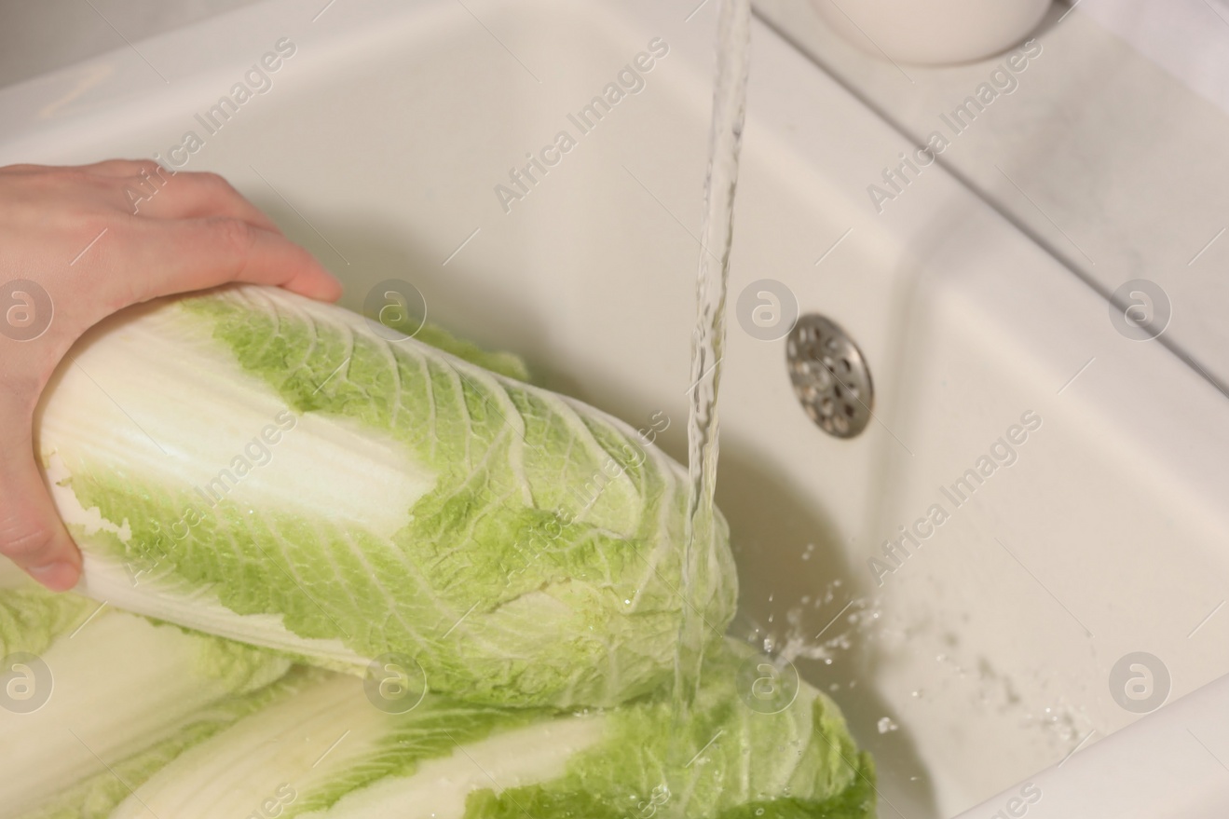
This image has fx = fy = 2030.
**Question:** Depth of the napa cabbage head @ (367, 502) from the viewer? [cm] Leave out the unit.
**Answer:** 61.3

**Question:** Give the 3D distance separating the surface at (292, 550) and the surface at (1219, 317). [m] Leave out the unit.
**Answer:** 0.299

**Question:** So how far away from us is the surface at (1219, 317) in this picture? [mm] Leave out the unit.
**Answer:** 640

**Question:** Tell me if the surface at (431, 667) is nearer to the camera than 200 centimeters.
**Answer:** yes

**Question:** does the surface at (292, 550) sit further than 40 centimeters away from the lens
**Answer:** yes

